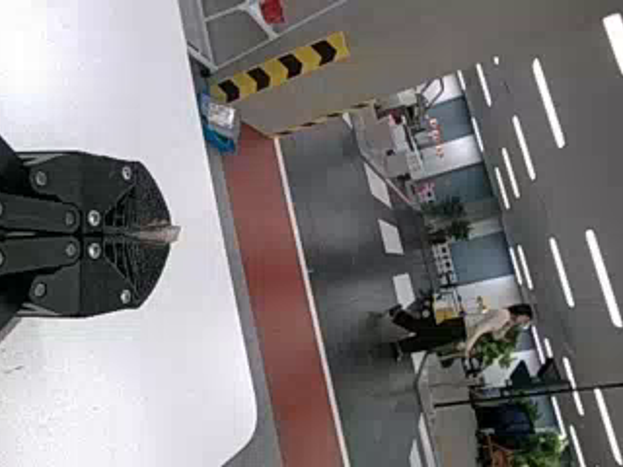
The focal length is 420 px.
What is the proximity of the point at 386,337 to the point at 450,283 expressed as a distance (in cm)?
920.1

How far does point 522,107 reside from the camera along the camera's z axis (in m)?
7.399

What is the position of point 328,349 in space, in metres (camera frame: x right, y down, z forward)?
(0.122, 0.857, 3.129)

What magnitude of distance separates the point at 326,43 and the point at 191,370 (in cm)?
203.9

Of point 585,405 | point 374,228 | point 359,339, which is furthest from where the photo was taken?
point 585,405

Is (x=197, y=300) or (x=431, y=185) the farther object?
(x=431, y=185)

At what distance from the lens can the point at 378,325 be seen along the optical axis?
4837mm

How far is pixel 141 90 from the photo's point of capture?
44.6 centimetres

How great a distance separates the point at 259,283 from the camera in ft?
7.868

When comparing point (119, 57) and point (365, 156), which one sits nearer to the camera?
point (119, 57)

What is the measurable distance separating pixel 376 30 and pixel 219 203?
3.806ft

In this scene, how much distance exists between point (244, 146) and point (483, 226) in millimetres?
11688

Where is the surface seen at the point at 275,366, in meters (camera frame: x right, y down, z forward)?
(-0.197, 0.727, 2.305)

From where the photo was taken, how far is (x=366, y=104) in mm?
2819

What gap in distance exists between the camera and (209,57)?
2259mm

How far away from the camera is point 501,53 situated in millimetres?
2533

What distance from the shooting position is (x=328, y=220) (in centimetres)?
402.0

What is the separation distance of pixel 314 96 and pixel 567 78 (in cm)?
394.8

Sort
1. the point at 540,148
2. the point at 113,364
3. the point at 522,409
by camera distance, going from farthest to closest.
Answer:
the point at 522,409
the point at 540,148
the point at 113,364

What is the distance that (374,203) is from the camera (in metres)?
6.695

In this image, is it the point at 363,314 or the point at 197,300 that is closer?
the point at 197,300

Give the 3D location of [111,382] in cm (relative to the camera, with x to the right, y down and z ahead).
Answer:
(-15.4, 11.5, 32.4)

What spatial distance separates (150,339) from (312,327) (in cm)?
266.9
